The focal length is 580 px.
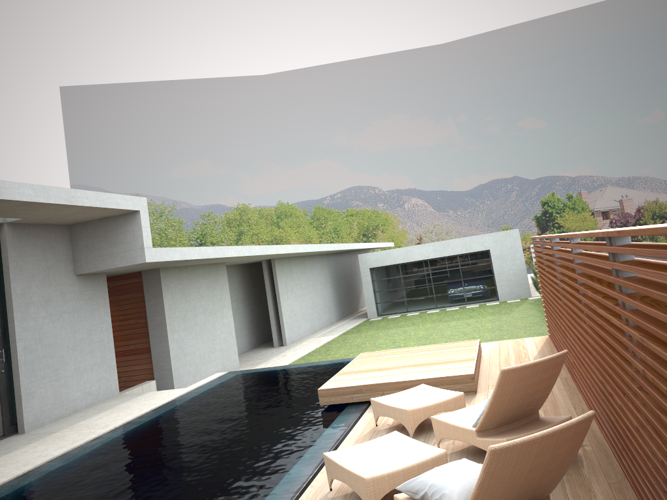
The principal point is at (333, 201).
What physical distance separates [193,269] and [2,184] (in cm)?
738

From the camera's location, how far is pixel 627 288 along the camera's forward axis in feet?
10.1

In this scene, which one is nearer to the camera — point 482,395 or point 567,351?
point 567,351

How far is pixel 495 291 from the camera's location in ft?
77.5

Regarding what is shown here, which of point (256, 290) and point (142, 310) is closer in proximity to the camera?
point (142, 310)

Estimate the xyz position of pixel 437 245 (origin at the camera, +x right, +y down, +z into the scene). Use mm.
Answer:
(4370, 1827, 24213)

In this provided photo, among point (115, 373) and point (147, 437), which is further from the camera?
point (115, 373)

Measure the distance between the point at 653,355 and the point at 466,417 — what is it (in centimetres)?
274

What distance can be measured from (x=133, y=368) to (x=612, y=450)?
1134cm

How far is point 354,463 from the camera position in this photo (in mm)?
4408

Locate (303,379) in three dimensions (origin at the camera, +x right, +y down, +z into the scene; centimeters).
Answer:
(-51, 298, 961)

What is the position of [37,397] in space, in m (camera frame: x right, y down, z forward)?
(-4.70, 3.11, 9.13)

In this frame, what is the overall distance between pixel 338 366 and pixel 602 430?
586 cm

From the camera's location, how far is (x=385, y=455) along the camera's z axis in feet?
14.7

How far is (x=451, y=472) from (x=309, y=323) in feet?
61.8

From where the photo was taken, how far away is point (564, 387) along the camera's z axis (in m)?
6.61

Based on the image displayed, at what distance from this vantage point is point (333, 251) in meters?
23.7

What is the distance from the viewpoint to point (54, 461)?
6.91 meters

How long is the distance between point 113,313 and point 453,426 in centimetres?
1066

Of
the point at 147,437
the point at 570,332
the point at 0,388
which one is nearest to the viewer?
the point at 570,332

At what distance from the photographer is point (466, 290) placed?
942 inches

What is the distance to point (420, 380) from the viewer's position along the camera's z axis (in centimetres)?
710

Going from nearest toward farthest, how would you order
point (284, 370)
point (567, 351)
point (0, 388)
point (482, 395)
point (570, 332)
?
1. point (567, 351)
2. point (570, 332)
3. point (482, 395)
4. point (0, 388)
5. point (284, 370)
